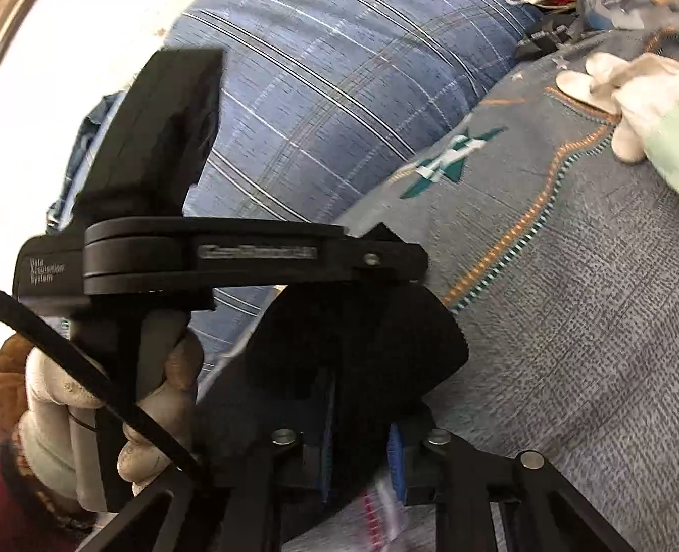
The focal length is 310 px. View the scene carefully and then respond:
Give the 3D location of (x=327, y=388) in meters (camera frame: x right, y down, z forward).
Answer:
(-0.004, 0.039, 0.103)

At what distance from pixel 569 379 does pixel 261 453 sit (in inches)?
4.02

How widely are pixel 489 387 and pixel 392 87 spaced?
348mm

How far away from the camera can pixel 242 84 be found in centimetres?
34.0

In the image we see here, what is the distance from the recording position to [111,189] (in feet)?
0.264

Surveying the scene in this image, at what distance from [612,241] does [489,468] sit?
0.103 meters

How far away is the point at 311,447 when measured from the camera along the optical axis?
0.077 m

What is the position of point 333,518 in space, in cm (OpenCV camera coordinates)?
(-0.4, 11.6, 11.6)

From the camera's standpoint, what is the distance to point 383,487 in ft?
0.363

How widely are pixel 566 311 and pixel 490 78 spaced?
0.360 metres

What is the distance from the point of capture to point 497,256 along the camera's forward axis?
14.1cm

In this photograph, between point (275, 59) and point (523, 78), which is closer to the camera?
point (523, 78)

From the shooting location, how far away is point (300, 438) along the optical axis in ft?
0.254

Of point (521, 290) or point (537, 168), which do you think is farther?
point (537, 168)

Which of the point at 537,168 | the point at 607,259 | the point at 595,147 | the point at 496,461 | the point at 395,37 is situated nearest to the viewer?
the point at 496,461

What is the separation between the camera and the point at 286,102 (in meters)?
0.341

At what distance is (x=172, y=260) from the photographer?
0.075 meters

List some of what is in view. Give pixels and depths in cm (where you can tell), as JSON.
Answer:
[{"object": "pants", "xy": [359, 347]}, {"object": "grey patterned bedspread", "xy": [587, 331], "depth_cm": 8.5}, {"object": "blue plaid pillow", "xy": [339, 79], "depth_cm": 32.6}]
